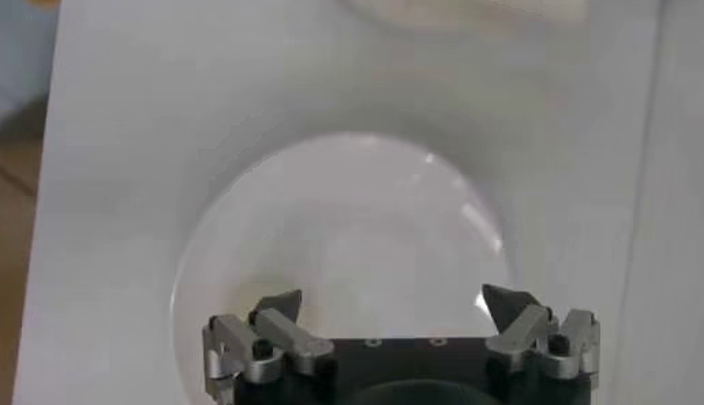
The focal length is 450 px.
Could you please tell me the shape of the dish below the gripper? The dish is round.
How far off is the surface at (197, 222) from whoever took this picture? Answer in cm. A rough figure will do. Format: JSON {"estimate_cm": 39}
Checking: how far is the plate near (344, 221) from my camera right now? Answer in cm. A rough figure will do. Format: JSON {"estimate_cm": 41}
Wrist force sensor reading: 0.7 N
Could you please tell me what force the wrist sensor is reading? The wrist force sensor is reading 0.7 N.
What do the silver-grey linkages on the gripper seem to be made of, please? Metal, by the look of it.
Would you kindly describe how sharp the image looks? Somewhat blurry and soft.
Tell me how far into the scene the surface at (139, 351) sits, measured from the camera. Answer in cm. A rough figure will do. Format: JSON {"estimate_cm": 38}
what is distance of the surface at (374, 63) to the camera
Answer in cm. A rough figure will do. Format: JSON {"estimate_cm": 42}
